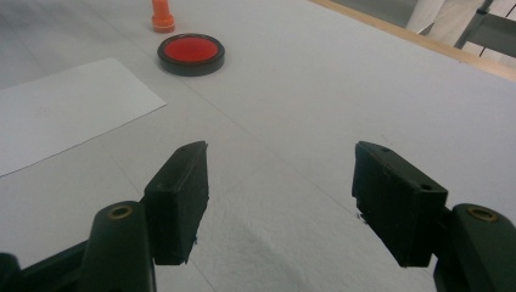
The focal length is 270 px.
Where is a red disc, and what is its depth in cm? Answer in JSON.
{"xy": [190, 49], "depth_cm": 27.6}
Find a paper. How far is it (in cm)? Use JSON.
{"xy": [60, 110], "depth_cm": 21.5}
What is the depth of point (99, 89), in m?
0.24
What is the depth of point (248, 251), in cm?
14.9
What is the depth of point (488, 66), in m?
0.37
